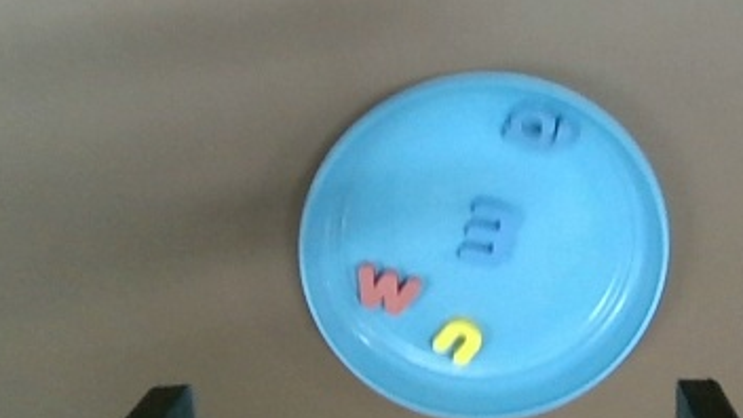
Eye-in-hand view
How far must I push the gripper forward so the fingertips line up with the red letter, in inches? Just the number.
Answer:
11.1
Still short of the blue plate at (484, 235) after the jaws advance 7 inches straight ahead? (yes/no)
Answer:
Yes.
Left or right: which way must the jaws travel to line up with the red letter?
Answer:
left
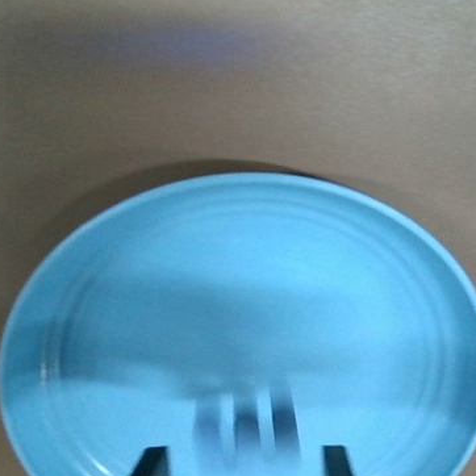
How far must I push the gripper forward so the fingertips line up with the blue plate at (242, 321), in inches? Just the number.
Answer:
1.9
